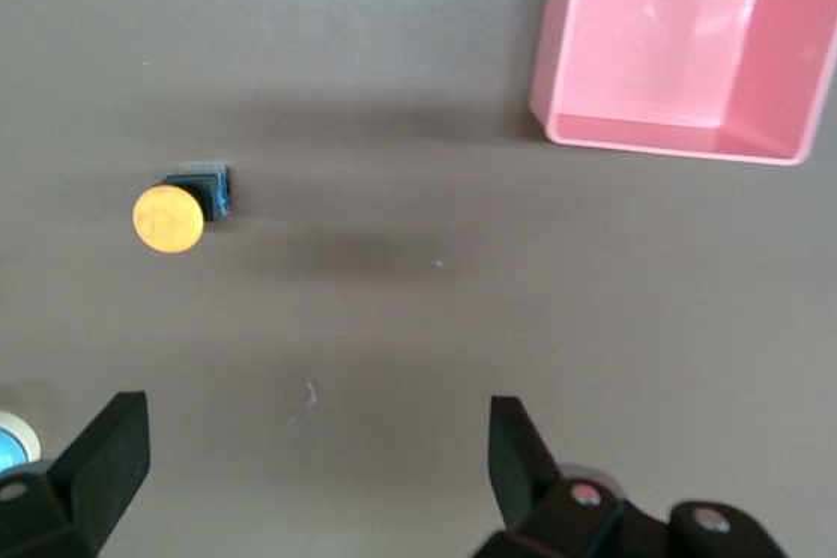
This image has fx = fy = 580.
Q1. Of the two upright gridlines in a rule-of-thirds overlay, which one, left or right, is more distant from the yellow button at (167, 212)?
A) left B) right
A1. B

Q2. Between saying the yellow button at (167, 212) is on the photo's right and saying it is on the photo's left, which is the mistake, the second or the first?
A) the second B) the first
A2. B

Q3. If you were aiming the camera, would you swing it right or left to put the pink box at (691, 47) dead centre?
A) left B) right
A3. B

